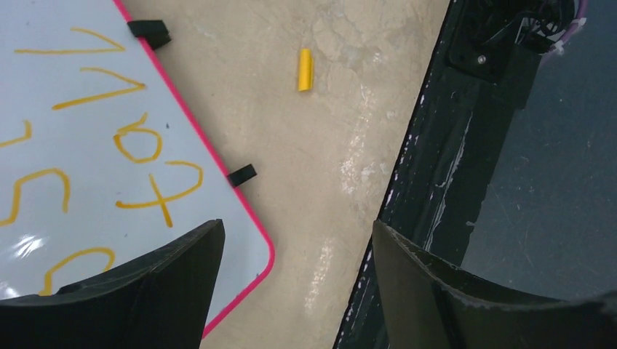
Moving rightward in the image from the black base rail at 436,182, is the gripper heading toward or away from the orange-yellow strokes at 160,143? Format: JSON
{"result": "away from"}

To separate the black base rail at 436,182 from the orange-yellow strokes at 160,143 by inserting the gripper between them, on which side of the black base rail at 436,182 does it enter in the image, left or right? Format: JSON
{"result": "left"}

